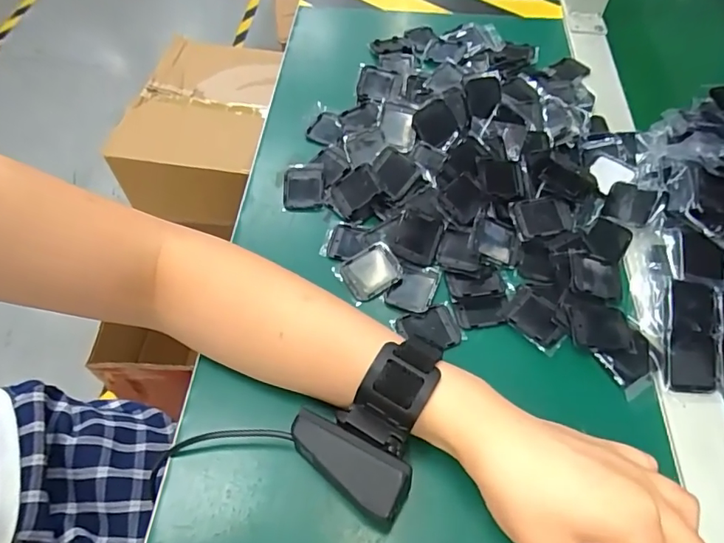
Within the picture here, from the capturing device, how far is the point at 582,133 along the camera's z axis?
1.345 ft

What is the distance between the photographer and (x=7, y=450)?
406mm

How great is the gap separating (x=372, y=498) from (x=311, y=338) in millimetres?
88

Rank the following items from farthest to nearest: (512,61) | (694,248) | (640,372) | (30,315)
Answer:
(30,315) → (512,61) → (694,248) → (640,372)

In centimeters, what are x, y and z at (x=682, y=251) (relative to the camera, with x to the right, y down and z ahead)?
(23.7, -1.5, 35.7)

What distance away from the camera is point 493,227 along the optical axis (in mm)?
370

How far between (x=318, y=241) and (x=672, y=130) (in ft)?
1.009

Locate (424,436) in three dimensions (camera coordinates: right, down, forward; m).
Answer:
(0.035, 0.091, 0.271)

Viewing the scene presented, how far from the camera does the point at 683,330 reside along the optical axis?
31.5cm

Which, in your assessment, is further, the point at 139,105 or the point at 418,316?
the point at 139,105

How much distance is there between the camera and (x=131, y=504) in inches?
16.62

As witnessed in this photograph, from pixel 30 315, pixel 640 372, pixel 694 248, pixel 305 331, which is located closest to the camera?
pixel 305 331

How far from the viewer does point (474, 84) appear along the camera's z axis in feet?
1.332

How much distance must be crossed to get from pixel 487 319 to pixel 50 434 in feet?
1.298

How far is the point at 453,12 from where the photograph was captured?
0.565 metres

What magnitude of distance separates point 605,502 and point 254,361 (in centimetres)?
19.7

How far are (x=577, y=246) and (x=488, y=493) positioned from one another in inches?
7.96

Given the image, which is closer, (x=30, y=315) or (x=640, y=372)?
(x=640, y=372)

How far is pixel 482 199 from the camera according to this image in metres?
0.378

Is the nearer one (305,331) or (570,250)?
(305,331)

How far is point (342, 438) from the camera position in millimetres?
262

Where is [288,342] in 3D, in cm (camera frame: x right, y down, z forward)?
(-4.1, 4.0, 27.7)

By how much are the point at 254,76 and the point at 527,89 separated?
0.908 metres
